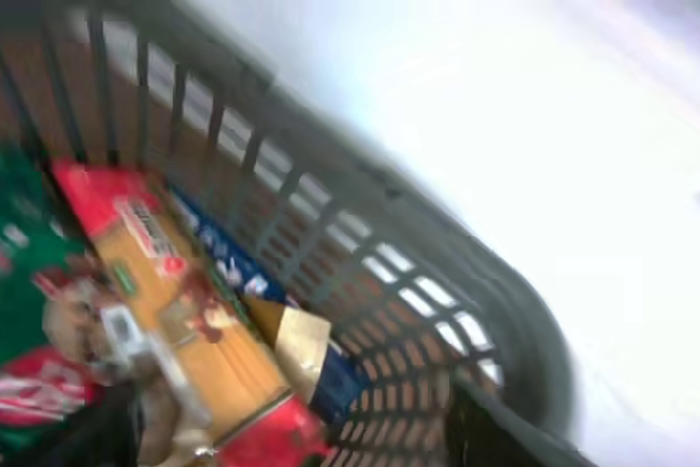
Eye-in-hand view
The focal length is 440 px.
- Along the approach vector, what's the offset from the TCP to the basket at column 109, row 82?
- 29.9 cm
- Along the hand's up/down axis, how far is the basket at column 109, row 82 from the gripper's pointing line?
- 4.2 cm up
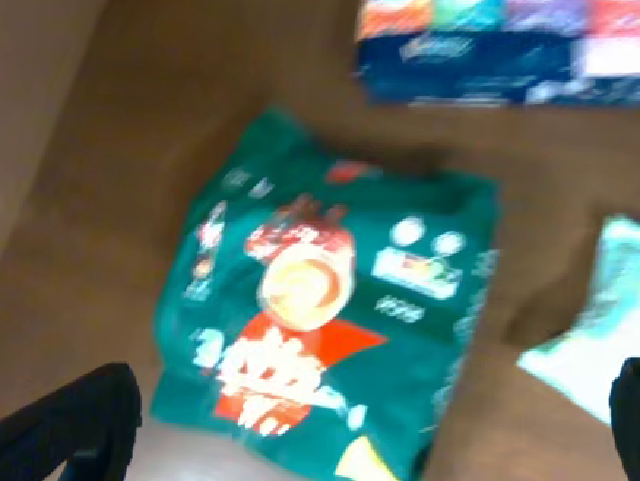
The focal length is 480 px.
- Along the approach vector, what's the offset from the TCP to the packet at column 322, row 298?
- 17.1 cm
